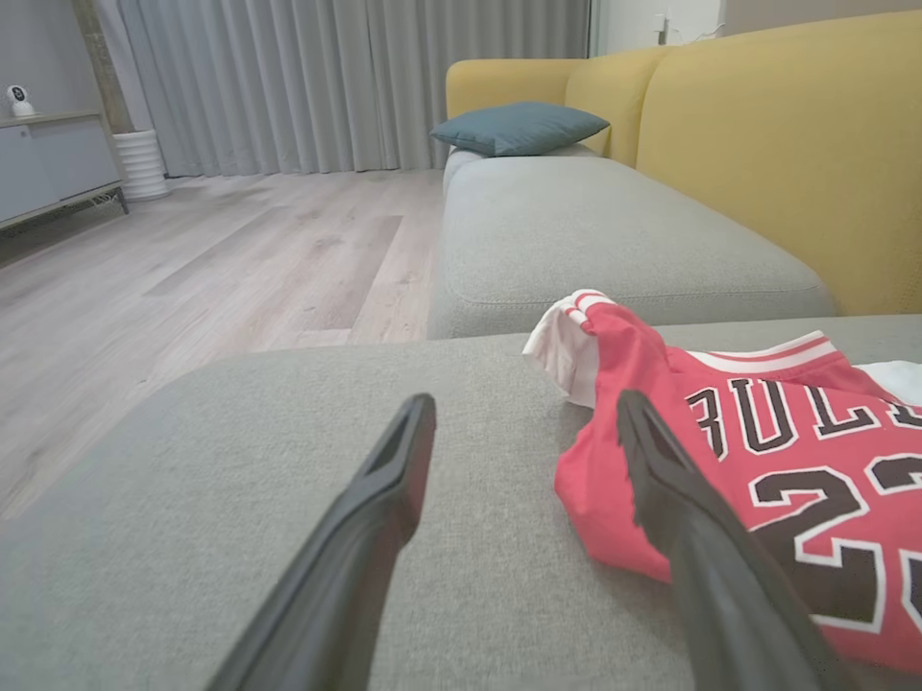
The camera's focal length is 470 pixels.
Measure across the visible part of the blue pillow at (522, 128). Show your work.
True size ≈ 65.2 cm
Endpoints: (431, 132), (607, 125)
Size in pixels = sqrt((607 - 431)^2 + (132 - 125)^2) = 176 px
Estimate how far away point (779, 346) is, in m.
0.267
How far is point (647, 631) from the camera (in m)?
0.191
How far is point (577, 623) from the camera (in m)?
0.195
